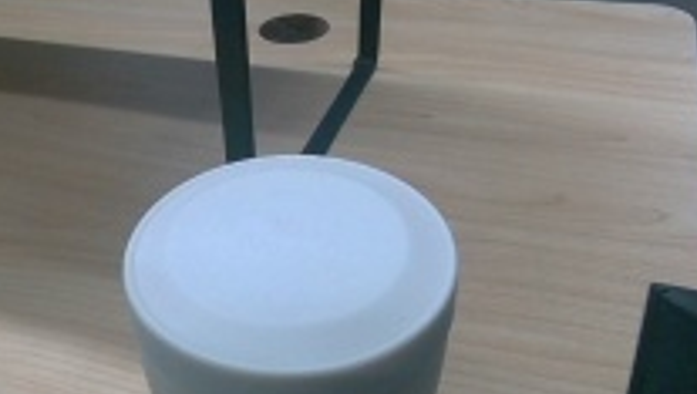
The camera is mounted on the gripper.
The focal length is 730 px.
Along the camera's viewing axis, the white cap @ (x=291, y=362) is 5.7 inches out.
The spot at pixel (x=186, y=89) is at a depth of 22.9 inches.
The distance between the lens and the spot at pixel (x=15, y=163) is 19.4 inches.
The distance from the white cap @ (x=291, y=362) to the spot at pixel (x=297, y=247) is 1.3 inches.
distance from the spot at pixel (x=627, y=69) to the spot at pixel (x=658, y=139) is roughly 3.9 inches
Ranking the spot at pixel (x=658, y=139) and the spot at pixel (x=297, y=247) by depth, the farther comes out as the spot at pixel (x=658, y=139).
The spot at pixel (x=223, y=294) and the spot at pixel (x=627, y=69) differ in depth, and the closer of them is the spot at pixel (x=223, y=294).
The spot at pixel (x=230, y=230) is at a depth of 6.9 inches.
